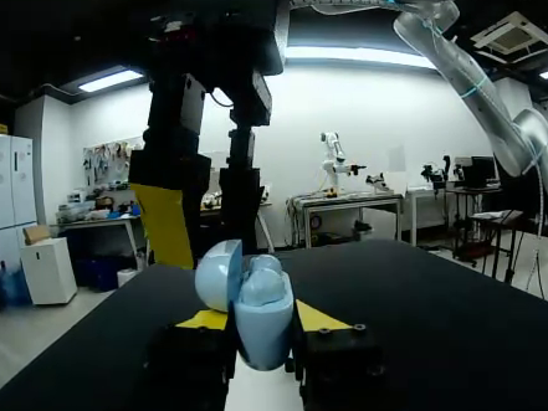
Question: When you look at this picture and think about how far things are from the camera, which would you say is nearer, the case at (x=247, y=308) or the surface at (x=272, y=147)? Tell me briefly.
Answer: The case at (x=247, y=308) is the nearer one.

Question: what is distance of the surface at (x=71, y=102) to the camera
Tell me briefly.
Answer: Roughly 290 cm from the viewpoint.

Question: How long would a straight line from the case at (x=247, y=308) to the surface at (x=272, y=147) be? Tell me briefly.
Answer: My estimate is 308 cm.

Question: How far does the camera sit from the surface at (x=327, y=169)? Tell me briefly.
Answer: Roughly 280 cm from the viewpoint.

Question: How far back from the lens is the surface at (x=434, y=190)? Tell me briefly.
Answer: It's roughly 261 cm from the lens.

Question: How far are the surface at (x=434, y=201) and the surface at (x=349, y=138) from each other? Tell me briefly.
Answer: 153 cm or so.

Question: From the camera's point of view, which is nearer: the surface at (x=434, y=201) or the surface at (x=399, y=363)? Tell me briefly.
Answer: The surface at (x=399, y=363) is the nearer one.

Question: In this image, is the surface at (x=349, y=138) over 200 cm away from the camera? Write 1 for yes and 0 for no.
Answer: 1

